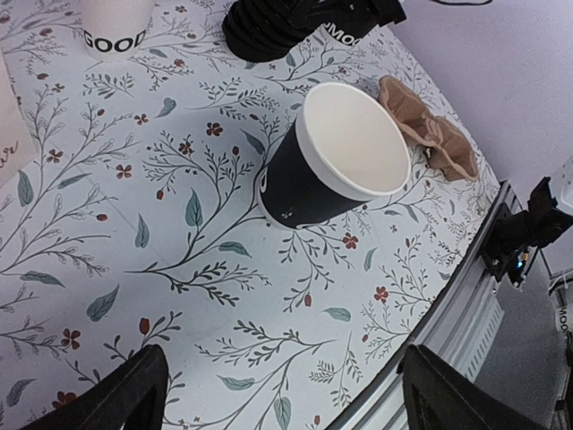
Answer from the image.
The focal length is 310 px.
How far back is pixel (299, 236) relative to the cup near (318, 175), as seen by the camera? Reply in plain English.
About 9.2 cm.

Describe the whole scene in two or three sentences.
A table with a pale covering patterned with leaves, stems and small red flowers holds a black and white cup tipped at an angle, with a white cup printed with dark letters near the top edge. A black stacked or ribbed object and a crumpled-looking brown item are also near the far side. Dark gripper fingers show at the bottom, and the floor area beyond the table's edge is on the right.

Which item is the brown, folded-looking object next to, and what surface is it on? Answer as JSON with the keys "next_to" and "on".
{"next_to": "black and white cup", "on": "floral-patterned tabletop"}

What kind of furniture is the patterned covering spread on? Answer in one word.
Table

Of pixel (489, 357) and pixel (154, 295), is the latter farther from the camera?
No

